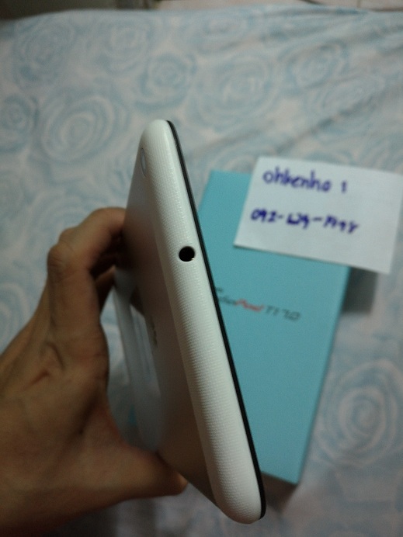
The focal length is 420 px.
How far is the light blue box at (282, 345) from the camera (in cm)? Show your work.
Endpoints: (220, 170), (295, 484)
Actual size ≈ 24.7 cm
Size in the image = sqrt((295 - 220)^2 + (484 - 170)^2) = 323 px
Distance from the camera = focal length * actual size / size in the image = 420 * 24.7 / 323 = 32.1 cm
